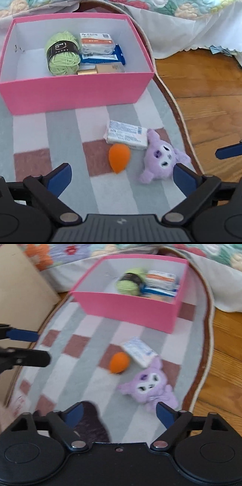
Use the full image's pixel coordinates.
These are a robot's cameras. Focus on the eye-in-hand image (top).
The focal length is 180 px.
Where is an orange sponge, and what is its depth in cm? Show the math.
Location: (119, 157)
Endpoints: (119, 143), (119, 173)
Apparent span = 173 - 143 = 30 px
Real span ≈ 5.3 cm
Distance = focal length × real span / apparent span = 180 × 5.3 / 30 = 31.8 cm
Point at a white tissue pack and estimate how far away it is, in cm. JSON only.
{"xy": [127, 135], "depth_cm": 34.1}
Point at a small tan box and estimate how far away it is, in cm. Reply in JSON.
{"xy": [110, 68], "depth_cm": 39.1}
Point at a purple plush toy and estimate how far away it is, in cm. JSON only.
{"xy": [160, 160], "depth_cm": 31.4}
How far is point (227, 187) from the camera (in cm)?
7.9
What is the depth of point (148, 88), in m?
0.45
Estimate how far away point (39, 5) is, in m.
0.34
